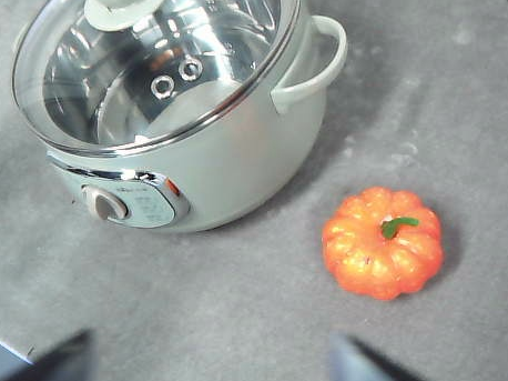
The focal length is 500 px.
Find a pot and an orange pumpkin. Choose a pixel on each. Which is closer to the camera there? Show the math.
Pot: at (172, 96), depth ≈ 50.6 cm
Orange pumpkin: at (381, 238), depth ≈ 35.3 cm
Compare the depths: 35.3 < 50.6
Answer: orange pumpkin
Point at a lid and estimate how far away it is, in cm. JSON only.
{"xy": [128, 69], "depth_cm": 49.7}
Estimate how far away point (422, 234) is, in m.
0.342
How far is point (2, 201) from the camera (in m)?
0.557
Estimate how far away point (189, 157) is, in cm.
34.5
